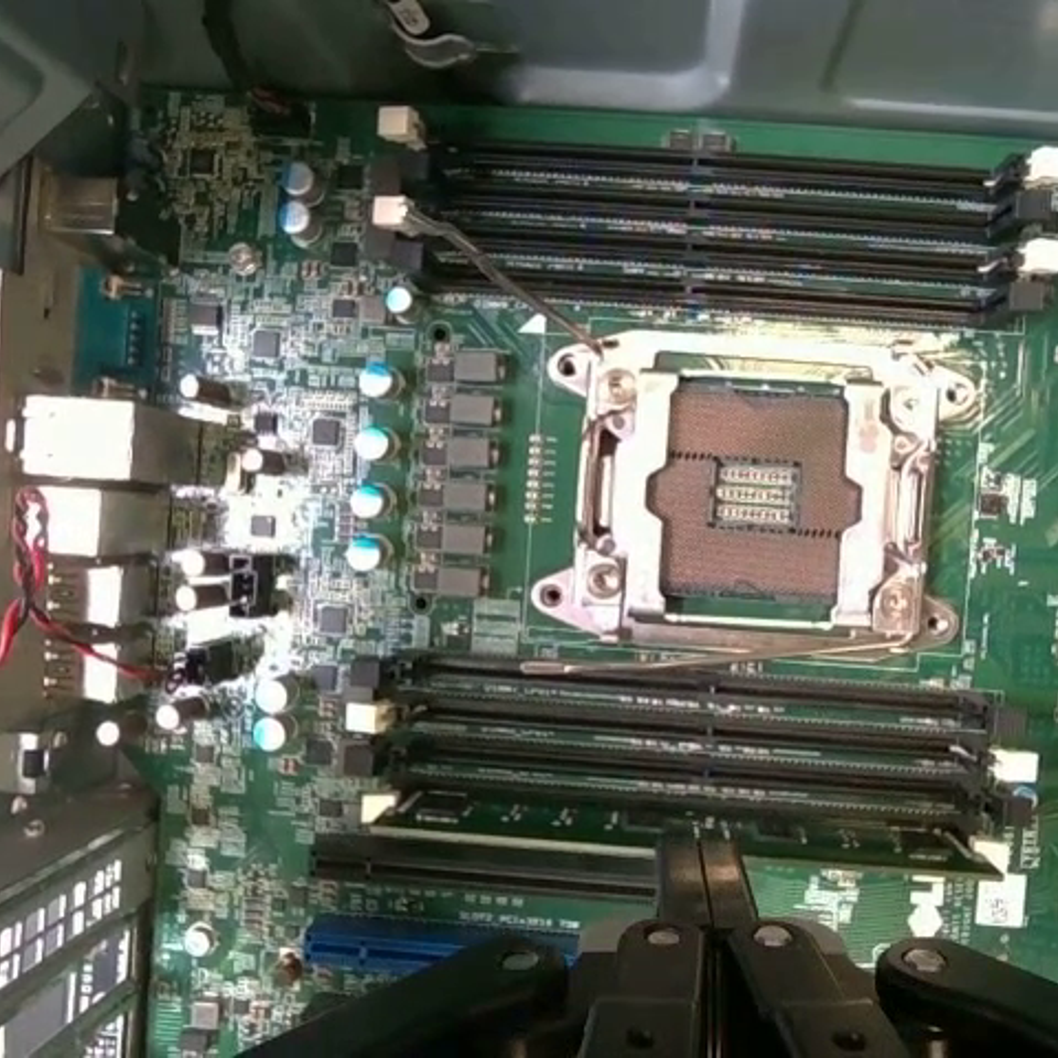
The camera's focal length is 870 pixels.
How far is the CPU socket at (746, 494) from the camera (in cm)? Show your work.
Real span: about 8.4 cm
Edges: (580, 482), (930, 508)
Span in pixels = sqrt((930 - 580)^2 + (508 - 482)^2) = 351 px
Depth = focal length * real span / span in pixels = 870 * 8.4 / 351 = 20.8 cm
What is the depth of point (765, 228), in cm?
21.0
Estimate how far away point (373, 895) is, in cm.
21.6
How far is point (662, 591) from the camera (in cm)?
21.0
